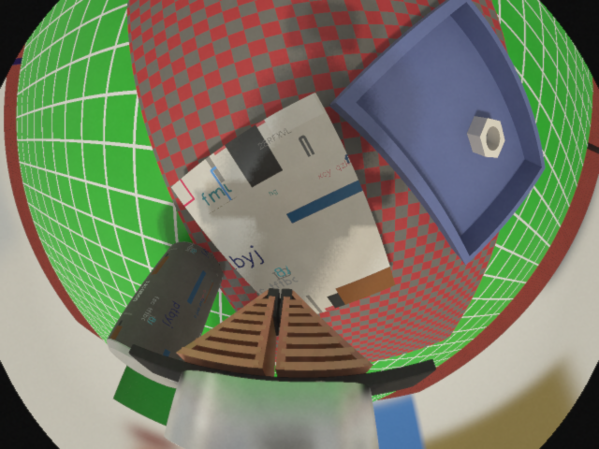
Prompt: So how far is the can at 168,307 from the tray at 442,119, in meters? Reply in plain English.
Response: About 0.244 m, straight-line.

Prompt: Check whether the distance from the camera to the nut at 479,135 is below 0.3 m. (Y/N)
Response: Y

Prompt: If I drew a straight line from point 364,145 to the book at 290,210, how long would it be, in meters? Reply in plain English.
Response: That's roughly 0.070 m.

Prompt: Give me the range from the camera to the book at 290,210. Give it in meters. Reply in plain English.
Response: Its depth is about 0.136 m.

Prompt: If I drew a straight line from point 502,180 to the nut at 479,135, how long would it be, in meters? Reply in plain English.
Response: They're about 0.080 m apart.

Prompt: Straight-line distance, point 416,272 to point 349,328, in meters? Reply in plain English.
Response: 0.119 m

